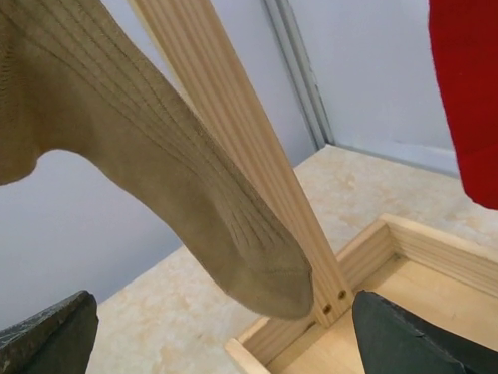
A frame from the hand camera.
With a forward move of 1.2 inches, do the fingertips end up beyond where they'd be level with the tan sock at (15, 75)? nope
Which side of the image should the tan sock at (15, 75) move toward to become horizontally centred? right
